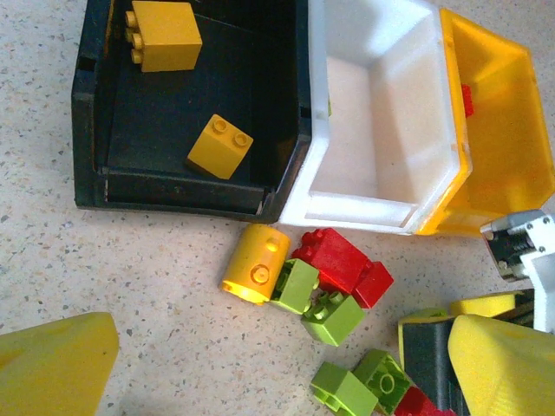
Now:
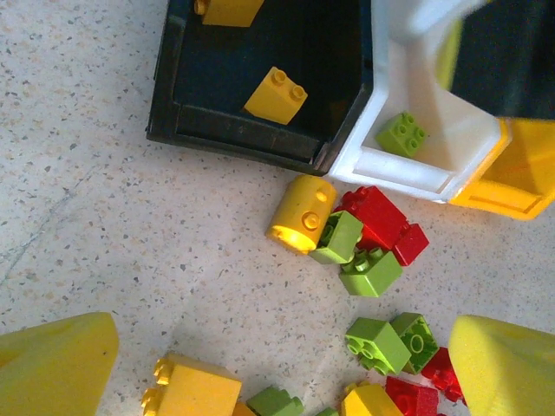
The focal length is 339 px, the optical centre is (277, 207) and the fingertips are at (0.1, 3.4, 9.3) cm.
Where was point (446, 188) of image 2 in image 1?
[409, 221]
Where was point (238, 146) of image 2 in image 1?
[176, 205]
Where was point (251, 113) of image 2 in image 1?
[194, 164]
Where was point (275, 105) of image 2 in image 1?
[218, 154]
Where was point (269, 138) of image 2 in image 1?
[209, 194]
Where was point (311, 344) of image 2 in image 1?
[273, 397]
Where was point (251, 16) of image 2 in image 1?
[193, 59]
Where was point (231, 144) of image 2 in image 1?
[168, 205]
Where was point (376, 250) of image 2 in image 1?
[336, 295]
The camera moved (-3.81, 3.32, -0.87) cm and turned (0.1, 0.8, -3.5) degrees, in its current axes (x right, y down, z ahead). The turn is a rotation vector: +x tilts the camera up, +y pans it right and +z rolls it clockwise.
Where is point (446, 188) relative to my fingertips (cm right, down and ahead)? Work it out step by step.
Match in image 1: (409, 221)
Lens distortion: small
Without the rotation = (409, 221) rotated by (-0.1, -0.8, 3.5) degrees = (402, 229)
Parallax in x = 402 - 446 = -44 px
Pixels from centre = 402 - 277 = 125 px
Depth = (focal length × move right - pixels from centre × move ahead) / parallax = (339 × (-3.81) - 125 × (-0.87)) / (-44) = (-1291.59 - (-108.75)) / (-44) = -1182.84 / (-44) = 26.9 cm
Right of the camera = (x - centre x) × depth / focal length = (446 - 277) × 26.9 / 339 = 13.4 cm
Down from the camera = (y - centre y) × depth / focal length = (188 - 207) × 26.9 / 339 = -1.5 cm
Offset = (right, down, depth) - fingertips = (13.4, -1.5, 26.9) - (0.1, 3.4, 9.3) = (13.3, -4.9, 17.6) cm
Is that point where the fingertips would close? no
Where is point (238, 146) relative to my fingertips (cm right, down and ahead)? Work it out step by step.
Match in image 1: (176, 205)
Lens distortion: small
Without the rotation = (176, 205) rotated by (-0.1, -0.8, 3.5) degrees = (171, 199)
Parallax in x = 171 - 238 = -67 px
Pixels from centre = 171 - 277 = -106 px
Depth = (focal length × move right - pixels from centre × move ahead) / parallax = (339 × (-3.81) - (-106) × (-0.87)) / (-67) = (-1291.59 - 92.22) / (-67) = -1383.81 / (-67) = 20.7 cm
Right of the camera = (x - centre x) × depth / focal length = (238 - 277) × 20.7 / 339 = -2.4 cm
Down from the camera = (y - centre y) × depth / focal length = (146 - 207) × 20.7 / 339 = -3.7 cm
Offset = (right, down, depth) - fingertips = (-2.4, -3.7, 20.7) - (0.1, 3.4, 9.3) = (-2.5, -7.1, 11.4) cm
Is that point where the fingertips would close? no
